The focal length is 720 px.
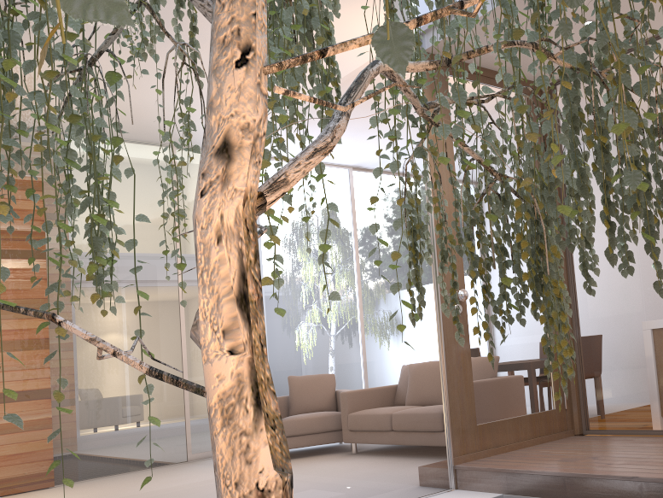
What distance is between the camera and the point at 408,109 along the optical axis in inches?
65.7

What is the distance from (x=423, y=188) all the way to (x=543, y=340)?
2.68 meters

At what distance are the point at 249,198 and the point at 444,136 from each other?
30 centimetres

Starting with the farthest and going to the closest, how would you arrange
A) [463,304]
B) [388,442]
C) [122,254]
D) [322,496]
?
[463,304] → [388,442] → [322,496] → [122,254]

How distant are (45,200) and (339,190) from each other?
4.47 feet

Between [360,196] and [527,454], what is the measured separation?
178cm

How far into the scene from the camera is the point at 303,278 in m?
3.72

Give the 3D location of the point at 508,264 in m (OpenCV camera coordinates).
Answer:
(0.41, 0.03, 1.66)

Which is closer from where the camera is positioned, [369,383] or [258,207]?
[258,207]

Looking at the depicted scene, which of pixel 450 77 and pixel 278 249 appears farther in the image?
pixel 450 77

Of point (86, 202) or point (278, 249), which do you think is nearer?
point (86, 202)

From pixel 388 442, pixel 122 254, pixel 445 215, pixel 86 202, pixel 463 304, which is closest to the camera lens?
pixel 86 202

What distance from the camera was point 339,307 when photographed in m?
3.79

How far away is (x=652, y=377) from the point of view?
4.11 meters

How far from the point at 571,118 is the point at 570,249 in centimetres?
40

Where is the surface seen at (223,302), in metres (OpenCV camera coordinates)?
(-0.13, 0.07, 0.97)

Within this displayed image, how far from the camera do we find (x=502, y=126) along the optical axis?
1.71 metres

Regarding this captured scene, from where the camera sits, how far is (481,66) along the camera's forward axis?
15.2 feet

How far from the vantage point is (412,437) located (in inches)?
153

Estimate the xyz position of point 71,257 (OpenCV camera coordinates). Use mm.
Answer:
(-628, 26, 1981)

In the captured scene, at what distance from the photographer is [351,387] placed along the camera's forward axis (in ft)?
12.3

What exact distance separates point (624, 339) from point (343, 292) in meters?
1.88

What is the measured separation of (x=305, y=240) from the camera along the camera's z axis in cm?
377
